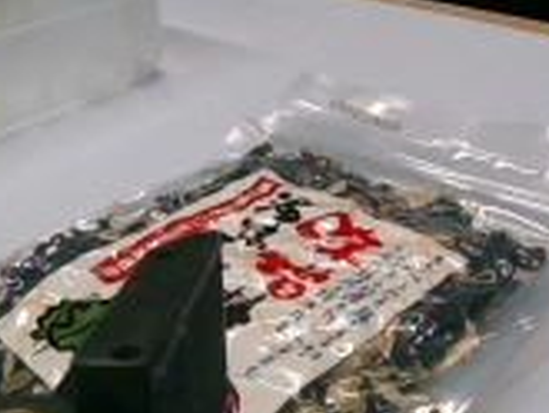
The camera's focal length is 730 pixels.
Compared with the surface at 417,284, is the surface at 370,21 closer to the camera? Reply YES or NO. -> NO
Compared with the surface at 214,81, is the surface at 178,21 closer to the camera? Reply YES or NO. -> NO
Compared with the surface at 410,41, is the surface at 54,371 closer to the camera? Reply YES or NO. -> YES
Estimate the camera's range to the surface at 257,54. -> 0.461 m
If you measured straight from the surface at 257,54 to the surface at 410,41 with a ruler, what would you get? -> 0.097 m
